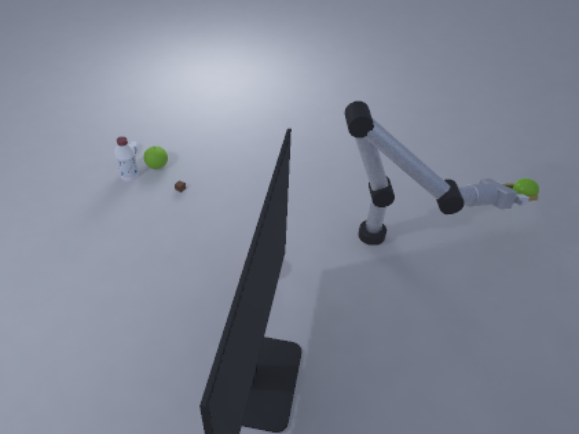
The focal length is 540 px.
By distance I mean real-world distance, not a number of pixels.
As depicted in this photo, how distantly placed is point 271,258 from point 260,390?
311 millimetres

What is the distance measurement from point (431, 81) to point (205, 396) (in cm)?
177.8

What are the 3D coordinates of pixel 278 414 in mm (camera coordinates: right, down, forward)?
(-23, 417, 1112)

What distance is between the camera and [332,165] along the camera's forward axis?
5.672 ft

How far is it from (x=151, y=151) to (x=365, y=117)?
0.74 meters

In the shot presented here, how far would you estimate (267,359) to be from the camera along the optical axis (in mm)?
1205

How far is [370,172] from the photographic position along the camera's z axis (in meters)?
1.32

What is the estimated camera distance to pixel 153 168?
5.441ft

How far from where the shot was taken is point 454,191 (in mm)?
1258

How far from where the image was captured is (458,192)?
1261mm

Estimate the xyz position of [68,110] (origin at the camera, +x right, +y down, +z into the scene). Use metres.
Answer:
(-0.781, -0.375, 1.895)

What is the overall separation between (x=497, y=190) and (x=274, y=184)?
67.0 centimetres

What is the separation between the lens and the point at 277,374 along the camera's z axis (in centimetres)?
117.8

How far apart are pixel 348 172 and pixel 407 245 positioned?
1.114ft

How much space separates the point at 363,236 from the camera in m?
1.47

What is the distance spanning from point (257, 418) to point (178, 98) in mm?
1270

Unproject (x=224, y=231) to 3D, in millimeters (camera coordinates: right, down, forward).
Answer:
(-181, 41, 1501)

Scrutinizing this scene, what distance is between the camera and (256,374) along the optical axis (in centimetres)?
117.6
